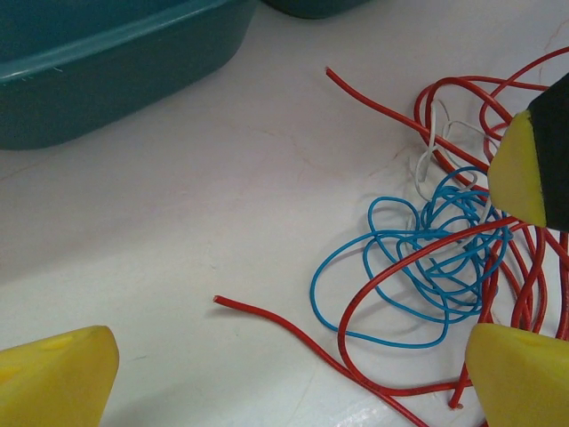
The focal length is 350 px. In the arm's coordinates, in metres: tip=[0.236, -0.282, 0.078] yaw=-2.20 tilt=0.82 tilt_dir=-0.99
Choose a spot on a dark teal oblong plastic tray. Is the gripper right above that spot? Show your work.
Dark teal oblong plastic tray: at (84, 62)
Going straight down, the gripper lands at: (239, 336)
Error right in the picture: about -0.060 m
Error up in the picture: about 0.072 m
Picture right, in the arm's axes = (cos(yaw), sin(yaw)) = (cos(-2.20), sin(-2.20)) = (-0.589, -0.808)
Picture up, in the arm's axes = (-sin(yaw), cos(yaw)) = (0.808, -0.589)
Move = error right * picture right + error up * picture up = -0.060 * (-0.589, -0.808) + 0.072 * (0.808, -0.589) = (0.094, 0.006) m
Target = tip + move = (0.236, -0.282) + (0.094, 0.006) = (0.330, -0.276) m
Distance to move = sqrt(0.094^2 + 0.006^2) = 0.094 m
Lined up (within 0.02 m)? 0.094 >= 0.02, so no
